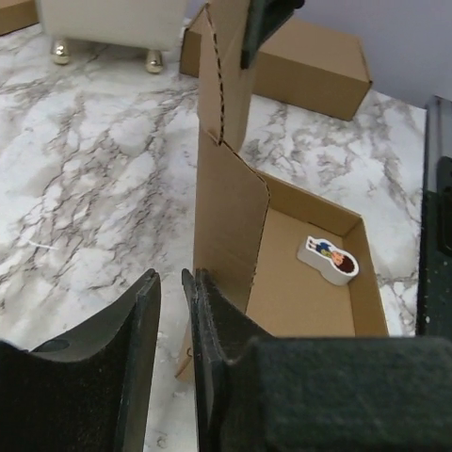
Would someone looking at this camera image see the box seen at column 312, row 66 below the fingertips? no
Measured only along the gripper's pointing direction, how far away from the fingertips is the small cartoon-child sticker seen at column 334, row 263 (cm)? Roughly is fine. 10
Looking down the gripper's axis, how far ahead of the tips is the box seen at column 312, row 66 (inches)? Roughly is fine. 16
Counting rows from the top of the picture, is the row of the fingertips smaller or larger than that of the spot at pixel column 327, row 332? smaller
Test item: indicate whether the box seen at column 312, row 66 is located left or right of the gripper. right
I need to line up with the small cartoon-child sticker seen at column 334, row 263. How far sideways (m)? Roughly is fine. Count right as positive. 0.13
